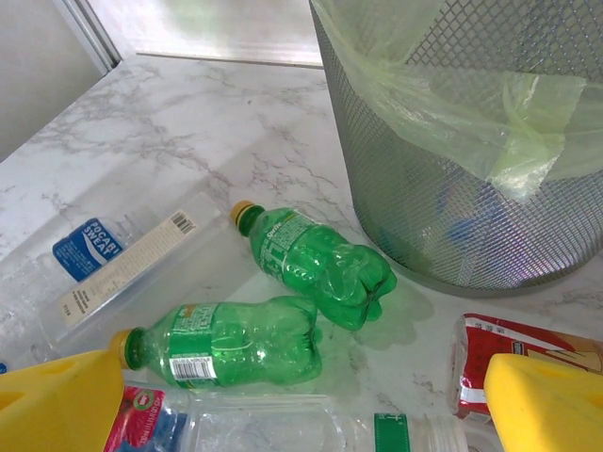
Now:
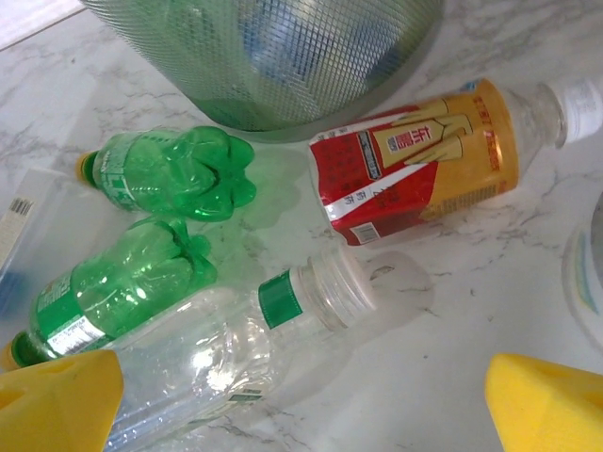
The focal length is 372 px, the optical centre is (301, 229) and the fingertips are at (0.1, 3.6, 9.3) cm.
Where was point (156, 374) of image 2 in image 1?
[265, 450]
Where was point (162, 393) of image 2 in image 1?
out of view
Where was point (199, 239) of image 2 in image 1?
[318, 331]
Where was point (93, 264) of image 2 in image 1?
[237, 315]
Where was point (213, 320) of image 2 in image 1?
[331, 429]
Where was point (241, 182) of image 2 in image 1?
[376, 305]
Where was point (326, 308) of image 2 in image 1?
out of view
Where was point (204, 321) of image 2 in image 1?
[324, 427]
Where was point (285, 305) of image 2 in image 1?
[397, 447]
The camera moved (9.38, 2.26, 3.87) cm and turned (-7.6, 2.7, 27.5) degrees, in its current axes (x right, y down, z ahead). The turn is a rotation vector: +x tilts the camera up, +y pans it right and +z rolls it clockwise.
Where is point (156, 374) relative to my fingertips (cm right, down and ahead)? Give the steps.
Match in image 1: (265, 450)
Lens distortion: small
Corrected for the turn = (265, 450) rotated by (7.6, -2.7, -27.5) degrees = (339, 386)
Parallax in x = 339 - 156 = 183 px
Pixels from centre = 339 - 301 = 38 px
Depth = (focal length × move right - pixels from centre × move ahead) / parallax = (372 × 9.38 - 38 × 3.87) / 183 = (3489.36 - 147.06) / 183 = 3342.3 / 183 = 18.3 cm
Right of the camera = (x - centre x) × depth / focal length = (156 - 301) × 18.3 / 372 = -7.1 cm
Down from the camera = (y - centre y) × depth / focal length = (374 - 229) × 18.3 / 372 = 7.1 cm
Offset = (right, down, depth) - fingertips = (-7.1, 7.1, 18.3) - (0.1, 3.6, 9.3) = (-7.2, 3.5, 9.0) cm
Between the fingers? no
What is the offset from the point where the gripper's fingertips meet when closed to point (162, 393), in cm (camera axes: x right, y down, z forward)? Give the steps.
Match in image 1: out of view, so can't triangulate
Estimated depth ≈ 17.7 cm
Right of the camera = (x - centre x) × depth / focal length = (162 - 301) × 17.7 / 372 = -6.6 cm
Down from the camera = (y - centre y) × depth / focal length = (393 - 229) × 17.7 / 372 = 7.8 cm
Offset = (right, down, depth) - fingertips = (-6.6, 7.8, 17.7) - (0.1, 3.6, 9.3) = (-6.7, 4.2, 8.4) cm
Between the fingers? no
